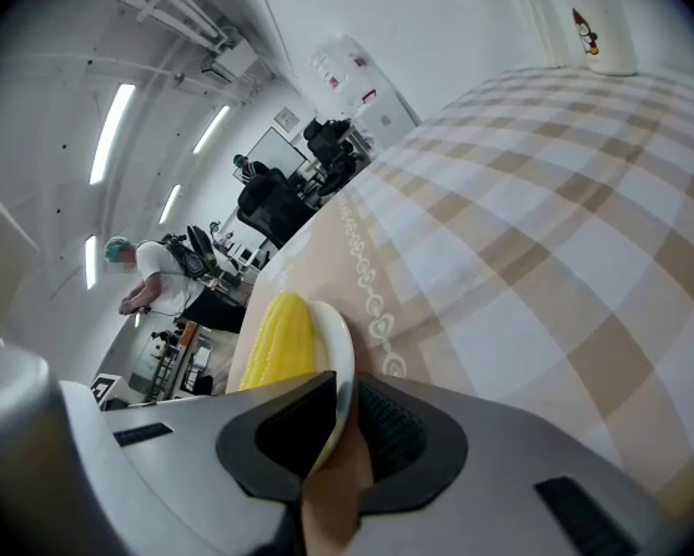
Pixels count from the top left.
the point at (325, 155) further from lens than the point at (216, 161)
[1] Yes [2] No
2
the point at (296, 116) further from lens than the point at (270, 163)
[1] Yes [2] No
1
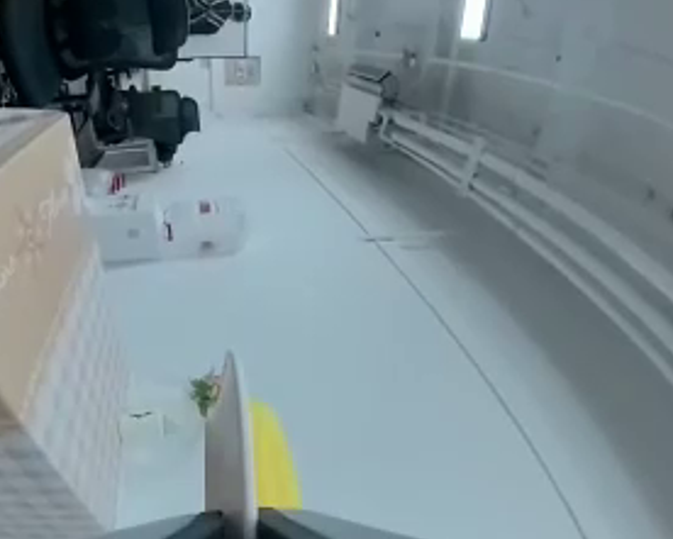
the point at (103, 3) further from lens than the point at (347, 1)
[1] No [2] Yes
1
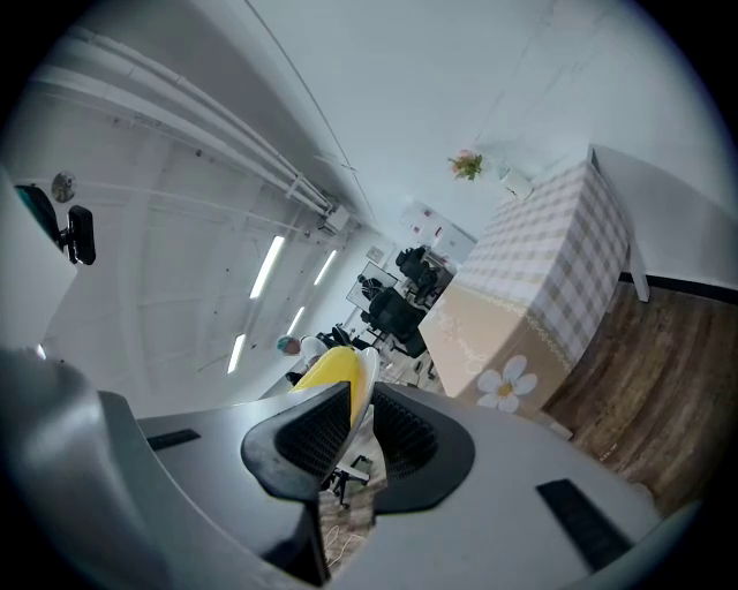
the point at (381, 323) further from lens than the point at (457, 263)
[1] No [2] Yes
2
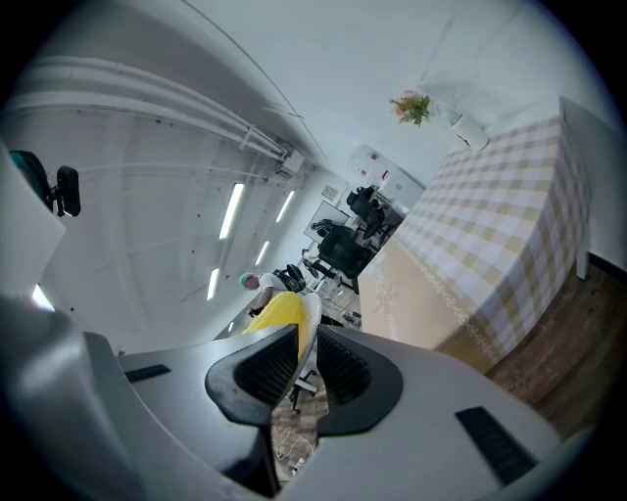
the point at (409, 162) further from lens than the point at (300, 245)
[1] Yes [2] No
2
